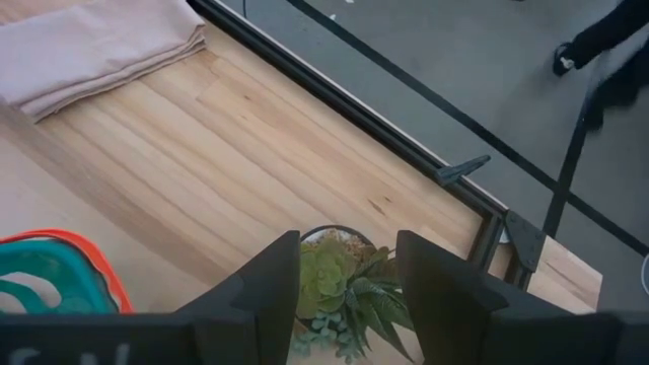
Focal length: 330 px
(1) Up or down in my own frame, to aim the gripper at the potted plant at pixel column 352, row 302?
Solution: Down.
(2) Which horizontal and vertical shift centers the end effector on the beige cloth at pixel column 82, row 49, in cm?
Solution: Left by 29.1 centimeters / up by 7.1 centimeters.
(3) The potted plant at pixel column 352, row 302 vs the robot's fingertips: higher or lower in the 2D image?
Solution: Lower.
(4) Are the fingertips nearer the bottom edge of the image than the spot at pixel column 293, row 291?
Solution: No.
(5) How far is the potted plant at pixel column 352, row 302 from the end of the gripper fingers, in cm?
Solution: About 18.6 centimeters.
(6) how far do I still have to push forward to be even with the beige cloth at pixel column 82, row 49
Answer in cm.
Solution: About 31.4 centimeters.
